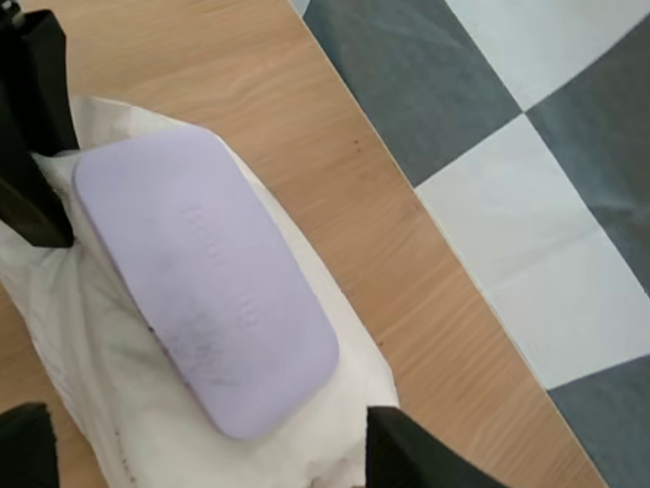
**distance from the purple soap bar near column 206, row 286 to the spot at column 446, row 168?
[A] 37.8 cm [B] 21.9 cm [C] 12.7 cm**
[B]

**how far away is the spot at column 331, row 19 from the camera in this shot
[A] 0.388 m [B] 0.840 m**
[A]

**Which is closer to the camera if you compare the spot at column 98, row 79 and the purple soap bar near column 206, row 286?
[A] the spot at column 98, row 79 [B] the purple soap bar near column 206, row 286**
[B]

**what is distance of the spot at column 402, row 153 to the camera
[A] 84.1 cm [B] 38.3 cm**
[B]

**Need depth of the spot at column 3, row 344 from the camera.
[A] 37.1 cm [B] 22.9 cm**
[B]

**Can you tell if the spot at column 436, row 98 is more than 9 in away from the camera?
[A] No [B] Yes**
[B]

